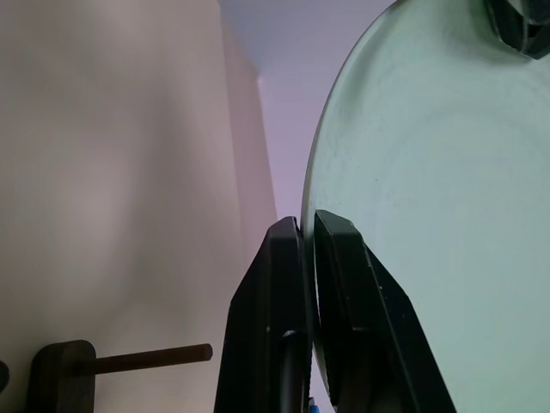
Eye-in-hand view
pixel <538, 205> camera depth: 0.15 metres
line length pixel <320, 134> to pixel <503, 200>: 0.09 metres
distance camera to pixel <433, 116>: 0.13 metres
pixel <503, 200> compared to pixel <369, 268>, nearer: Pixel <369, 268>
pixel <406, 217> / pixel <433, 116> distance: 0.04 metres
